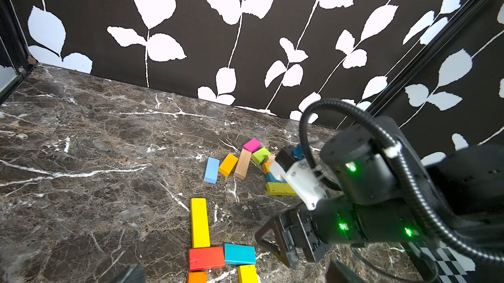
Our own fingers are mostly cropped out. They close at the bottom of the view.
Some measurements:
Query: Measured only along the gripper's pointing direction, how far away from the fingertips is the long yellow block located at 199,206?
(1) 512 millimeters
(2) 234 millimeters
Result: (2)
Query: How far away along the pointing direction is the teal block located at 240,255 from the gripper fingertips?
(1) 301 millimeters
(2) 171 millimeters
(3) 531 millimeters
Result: (2)
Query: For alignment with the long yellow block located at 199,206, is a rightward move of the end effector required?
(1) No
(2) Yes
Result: (1)
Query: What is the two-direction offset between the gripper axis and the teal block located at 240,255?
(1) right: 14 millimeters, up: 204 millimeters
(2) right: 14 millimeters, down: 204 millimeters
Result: (2)
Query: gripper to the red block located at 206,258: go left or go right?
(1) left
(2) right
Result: (1)
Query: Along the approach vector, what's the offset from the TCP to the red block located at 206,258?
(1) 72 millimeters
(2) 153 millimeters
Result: (2)
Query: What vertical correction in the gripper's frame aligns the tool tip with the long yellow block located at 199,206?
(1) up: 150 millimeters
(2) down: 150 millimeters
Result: (2)
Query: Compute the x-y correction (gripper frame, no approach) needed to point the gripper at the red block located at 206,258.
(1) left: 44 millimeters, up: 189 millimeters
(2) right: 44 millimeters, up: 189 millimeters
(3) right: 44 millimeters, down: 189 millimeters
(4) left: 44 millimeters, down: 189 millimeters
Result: (4)
